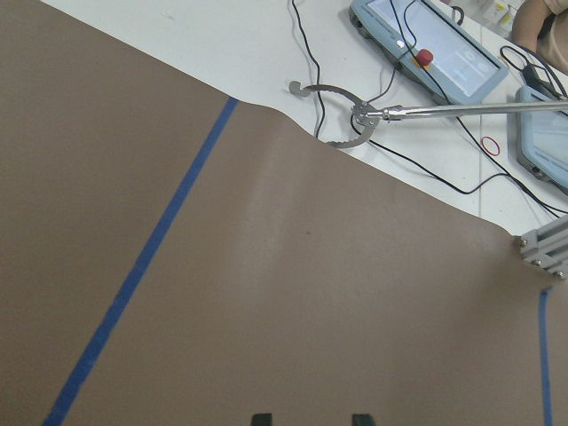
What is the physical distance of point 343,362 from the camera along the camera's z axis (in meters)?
0.34

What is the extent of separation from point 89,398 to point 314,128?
45.4cm

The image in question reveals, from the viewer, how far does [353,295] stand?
0.37m

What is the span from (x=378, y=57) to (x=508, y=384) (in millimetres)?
579

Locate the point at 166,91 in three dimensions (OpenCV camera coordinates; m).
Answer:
(-0.116, -0.122, 0.406)

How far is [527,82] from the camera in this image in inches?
35.51

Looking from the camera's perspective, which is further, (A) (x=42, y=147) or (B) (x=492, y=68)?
(B) (x=492, y=68)

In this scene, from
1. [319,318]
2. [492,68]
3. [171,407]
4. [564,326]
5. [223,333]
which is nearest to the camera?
[171,407]

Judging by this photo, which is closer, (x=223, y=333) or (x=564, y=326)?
(x=223, y=333)

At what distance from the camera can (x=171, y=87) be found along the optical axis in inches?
16.17

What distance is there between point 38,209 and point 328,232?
9.63 inches

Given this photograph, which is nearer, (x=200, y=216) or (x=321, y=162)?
(x=200, y=216)

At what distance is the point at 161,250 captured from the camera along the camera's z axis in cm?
32.9

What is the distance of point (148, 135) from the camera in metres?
0.38

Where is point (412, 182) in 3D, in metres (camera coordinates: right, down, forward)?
(0.195, -0.050, 0.630)

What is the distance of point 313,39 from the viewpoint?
0.71 m

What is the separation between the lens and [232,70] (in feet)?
1.98

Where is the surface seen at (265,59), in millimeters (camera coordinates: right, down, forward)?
(-29, -243, 641)

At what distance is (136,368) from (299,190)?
214 millimetres

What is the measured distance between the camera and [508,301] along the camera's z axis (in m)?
0.44

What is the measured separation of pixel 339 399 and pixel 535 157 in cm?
62.4

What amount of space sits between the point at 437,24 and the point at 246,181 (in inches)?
25.89

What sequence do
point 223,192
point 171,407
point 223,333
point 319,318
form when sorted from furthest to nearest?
point 223,192, point 319,318, point 223,333, point 171,407
